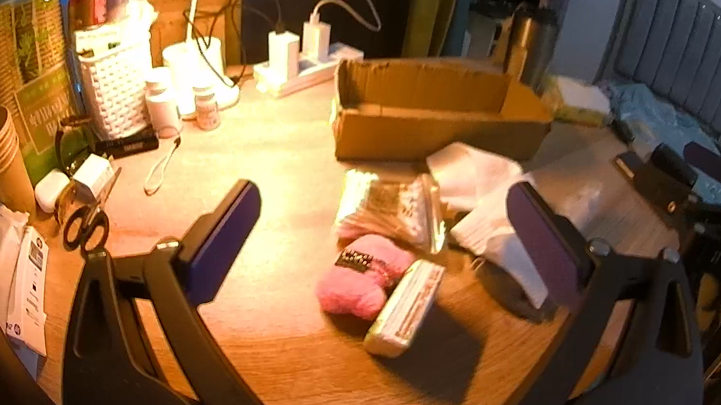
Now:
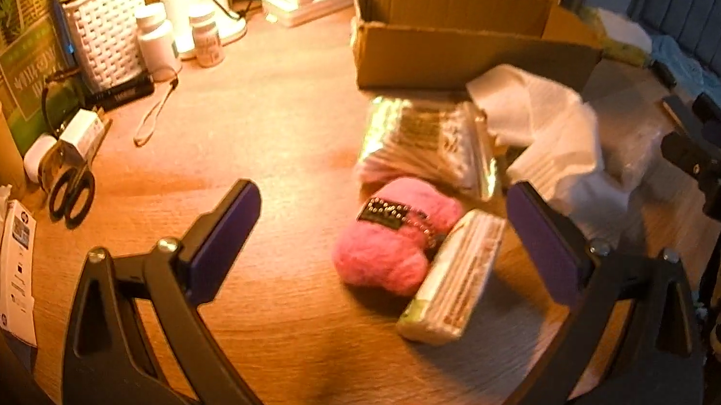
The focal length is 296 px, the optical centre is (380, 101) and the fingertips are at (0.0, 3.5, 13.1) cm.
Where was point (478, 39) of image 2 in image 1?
[436, 123]
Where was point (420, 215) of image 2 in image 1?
[381, 262]
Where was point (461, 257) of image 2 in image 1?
[409, 291]
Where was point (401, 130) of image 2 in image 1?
[369, 198]
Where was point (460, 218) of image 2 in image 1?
[410, 265]
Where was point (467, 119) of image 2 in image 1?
[423, 189]
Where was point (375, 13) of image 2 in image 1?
[352, 91]
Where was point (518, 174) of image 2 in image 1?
[458, 234]
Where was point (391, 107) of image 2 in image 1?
[362, 179]
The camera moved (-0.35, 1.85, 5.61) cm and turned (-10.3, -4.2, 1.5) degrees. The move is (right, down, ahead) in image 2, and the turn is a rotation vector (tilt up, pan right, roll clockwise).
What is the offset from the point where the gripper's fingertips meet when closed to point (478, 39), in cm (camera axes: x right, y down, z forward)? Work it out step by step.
In image 1: (436, 123)
Lens distortion: too large to triangulate
Depth ≈ 22.9 cm
Right of the camera ≈ 8.0 cm
Down from the camera ≈ -5.0 cm
Offset = (right, down, depth) − fingertips = (8.0, -5.0, 22.9) − (0.0, 3.5, 13.1) = (8.0, -8.5, 9.8) cm
Would the fingertips close on that exact spot? no
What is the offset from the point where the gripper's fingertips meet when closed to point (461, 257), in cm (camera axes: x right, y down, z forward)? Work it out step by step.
In image 1: (409, 291)
Lens distortion: too large to triangulate
Depth ≈ 11.2 cm
Right of the camera ≈ 3.5 cm
Down from the camera ≈ 6.7 cm
Offset = (right, down, depth) − fingertips = (3.5, 6.7, 11.2) − (0.0, 3.5, 13.1) = (3.5, 3.2, -1.9) cm
Would the fingertips close on that exact spot? no
